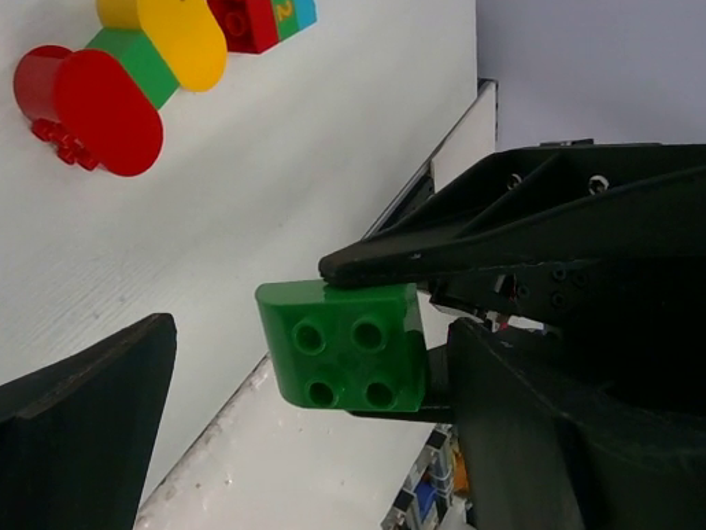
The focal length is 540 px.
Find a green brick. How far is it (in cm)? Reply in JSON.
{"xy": [130, 47], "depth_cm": 23.7}
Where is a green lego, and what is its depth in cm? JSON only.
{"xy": [347, 349], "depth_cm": 13.6}
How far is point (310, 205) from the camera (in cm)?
43.6
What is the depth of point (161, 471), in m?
0.378
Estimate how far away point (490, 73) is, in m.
0.702
